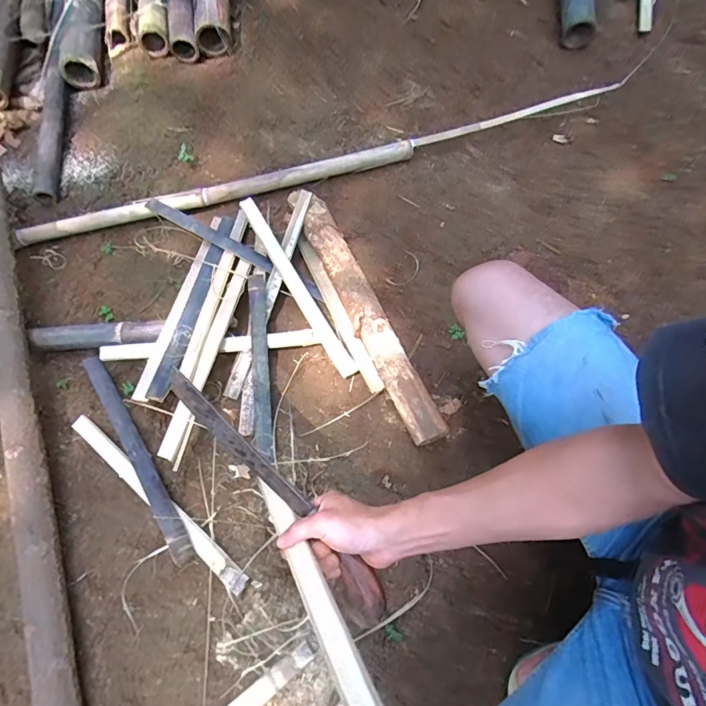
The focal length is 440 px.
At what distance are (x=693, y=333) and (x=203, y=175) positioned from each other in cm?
101.6

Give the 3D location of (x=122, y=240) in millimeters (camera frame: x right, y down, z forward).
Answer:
(-496, -242, 949)

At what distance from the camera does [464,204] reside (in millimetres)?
982

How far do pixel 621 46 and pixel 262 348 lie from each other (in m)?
1.059

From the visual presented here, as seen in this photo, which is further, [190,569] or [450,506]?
[190,569]

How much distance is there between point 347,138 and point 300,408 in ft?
2.220

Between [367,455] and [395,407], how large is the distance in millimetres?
100

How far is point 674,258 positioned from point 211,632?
1069 mm

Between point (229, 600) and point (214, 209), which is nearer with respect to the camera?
point (229, 600)

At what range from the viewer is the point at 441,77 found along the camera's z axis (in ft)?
3.654

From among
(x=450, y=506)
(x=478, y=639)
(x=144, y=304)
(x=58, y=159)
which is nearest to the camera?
(x=450, y=506)

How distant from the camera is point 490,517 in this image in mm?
420

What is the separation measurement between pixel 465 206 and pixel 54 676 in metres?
1.083

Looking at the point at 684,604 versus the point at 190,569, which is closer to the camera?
the point at 684,604

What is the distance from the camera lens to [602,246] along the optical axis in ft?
2.978

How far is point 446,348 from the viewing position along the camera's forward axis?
2.786 ft

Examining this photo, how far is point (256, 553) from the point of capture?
2.350 feet

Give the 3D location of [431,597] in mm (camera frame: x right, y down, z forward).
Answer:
(122, 380, 688)

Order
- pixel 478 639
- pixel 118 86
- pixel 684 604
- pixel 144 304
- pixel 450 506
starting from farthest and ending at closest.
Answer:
pixel 118 86 > pixel 144 304 > pixel 478 639 > pixel 450 506 > pixel 684 604

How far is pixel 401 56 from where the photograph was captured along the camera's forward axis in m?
1.130

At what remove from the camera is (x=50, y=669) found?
61.4 centimetres

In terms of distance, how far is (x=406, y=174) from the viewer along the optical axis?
102.4 centimetres

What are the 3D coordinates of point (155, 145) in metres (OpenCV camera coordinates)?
(-0.461, -0.484, 1.033)
